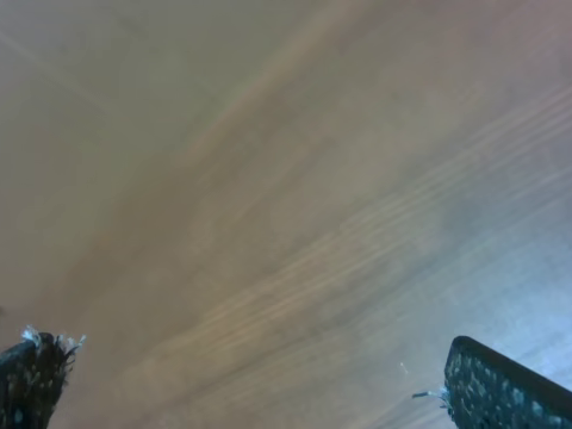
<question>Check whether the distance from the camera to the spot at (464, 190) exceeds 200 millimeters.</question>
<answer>yes</answer>
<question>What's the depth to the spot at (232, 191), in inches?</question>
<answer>Approximately 21.2 inches.</answer>
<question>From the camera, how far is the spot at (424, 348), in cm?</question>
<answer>About 29.5 centimeters from the camera.</answer>
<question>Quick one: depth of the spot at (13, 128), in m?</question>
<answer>Around 0.620 meters.</answer>
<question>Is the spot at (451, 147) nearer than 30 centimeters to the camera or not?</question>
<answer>no</answer>
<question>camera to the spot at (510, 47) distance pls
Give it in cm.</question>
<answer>I'd say 36.1 centimeters.</answer>
